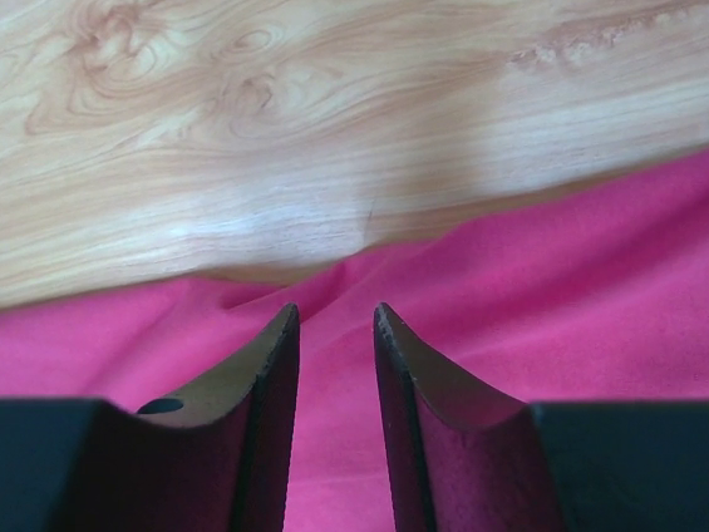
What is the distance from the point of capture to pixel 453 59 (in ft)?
0.50

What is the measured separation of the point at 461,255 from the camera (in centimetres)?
16.4

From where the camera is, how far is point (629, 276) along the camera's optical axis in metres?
0.16

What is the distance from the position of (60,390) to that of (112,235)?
0.303ft

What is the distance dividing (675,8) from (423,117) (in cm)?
7.6

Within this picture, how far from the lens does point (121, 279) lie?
213mm

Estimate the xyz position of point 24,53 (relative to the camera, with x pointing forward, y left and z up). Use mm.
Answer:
(183, 130, 84)

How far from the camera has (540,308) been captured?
0.17 metres

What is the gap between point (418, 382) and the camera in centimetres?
8.8

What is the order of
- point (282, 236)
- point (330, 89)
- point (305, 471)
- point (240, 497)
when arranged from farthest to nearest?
1. point (305, 471)
2. point (282, 236)
3. point (330, 89)
4. point (240, 497)

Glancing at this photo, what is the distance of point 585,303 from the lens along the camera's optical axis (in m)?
0.16

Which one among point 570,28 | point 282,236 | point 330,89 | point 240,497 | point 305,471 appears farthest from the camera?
point 305,471

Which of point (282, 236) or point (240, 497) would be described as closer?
point (240, 497)

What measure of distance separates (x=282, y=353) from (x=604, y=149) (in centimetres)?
12.1

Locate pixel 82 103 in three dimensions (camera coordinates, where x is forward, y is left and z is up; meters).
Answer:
(0.186, 0.108, 0.064)

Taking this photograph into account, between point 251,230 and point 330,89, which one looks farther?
point 251,230

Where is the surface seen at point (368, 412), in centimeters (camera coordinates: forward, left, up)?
(20.3, -0.6, -6.0)

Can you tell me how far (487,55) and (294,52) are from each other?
0.06 metres

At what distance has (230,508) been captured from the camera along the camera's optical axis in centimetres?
6.2

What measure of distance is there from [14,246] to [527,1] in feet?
0.77

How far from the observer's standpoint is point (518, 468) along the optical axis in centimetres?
4.0

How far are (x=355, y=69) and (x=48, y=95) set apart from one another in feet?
0.41
